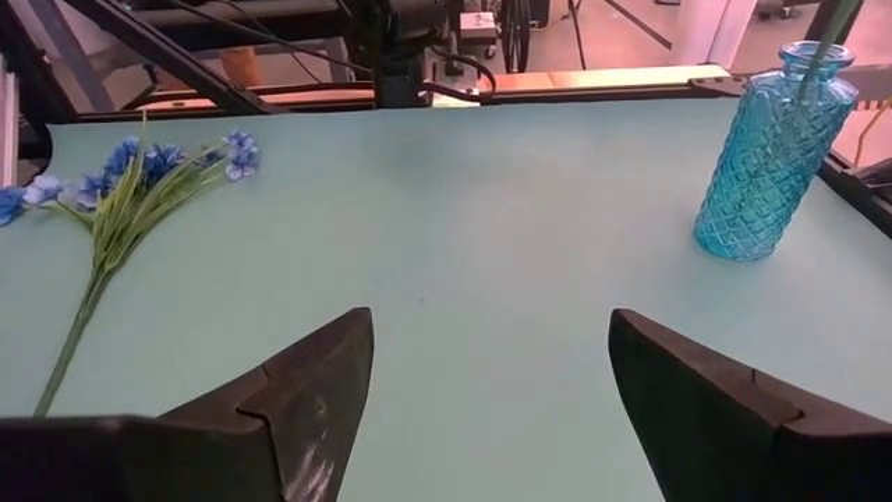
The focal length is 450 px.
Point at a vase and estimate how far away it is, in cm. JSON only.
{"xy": [790, 116], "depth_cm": 25.2}
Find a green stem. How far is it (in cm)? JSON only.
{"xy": [101, 276], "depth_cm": 32.8}
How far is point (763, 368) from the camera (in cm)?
25.0
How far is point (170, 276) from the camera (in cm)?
32.8
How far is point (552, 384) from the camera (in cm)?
25.0
